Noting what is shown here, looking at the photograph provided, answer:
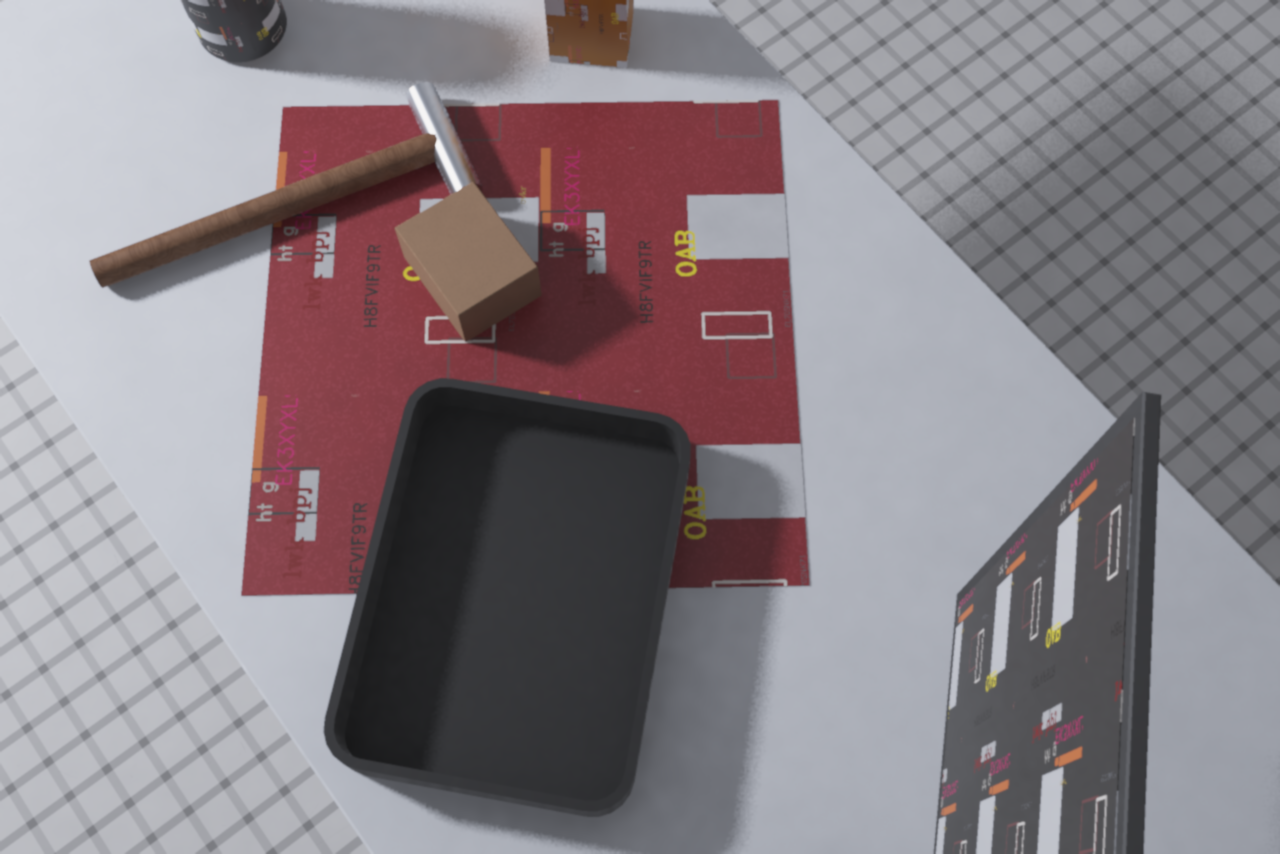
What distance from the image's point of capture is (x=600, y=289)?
44.99 inches

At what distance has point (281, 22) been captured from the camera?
3.980 ft

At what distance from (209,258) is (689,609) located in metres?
0.498

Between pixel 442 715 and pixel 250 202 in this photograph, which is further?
pixel 250 202

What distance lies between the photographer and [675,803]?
99.7 centimetres

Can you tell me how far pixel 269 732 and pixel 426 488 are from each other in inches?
27.62

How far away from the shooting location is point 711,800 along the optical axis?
0.998 m

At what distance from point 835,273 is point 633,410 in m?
0.224

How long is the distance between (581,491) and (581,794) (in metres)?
0.230

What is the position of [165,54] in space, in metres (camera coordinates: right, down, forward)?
(-0.422, -0.331, 1.224)

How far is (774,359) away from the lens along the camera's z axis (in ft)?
3.678

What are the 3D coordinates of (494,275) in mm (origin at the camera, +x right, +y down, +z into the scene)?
(-115, -120, 1089)

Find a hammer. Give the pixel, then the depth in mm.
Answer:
[304,193], 1146 mm

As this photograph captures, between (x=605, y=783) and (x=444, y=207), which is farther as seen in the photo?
(x=444, y=207)

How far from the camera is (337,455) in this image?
1090 millimetres

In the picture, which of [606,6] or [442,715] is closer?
[442,715]

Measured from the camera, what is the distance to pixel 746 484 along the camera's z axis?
108.3 cm

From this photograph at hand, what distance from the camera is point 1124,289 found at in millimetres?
1854
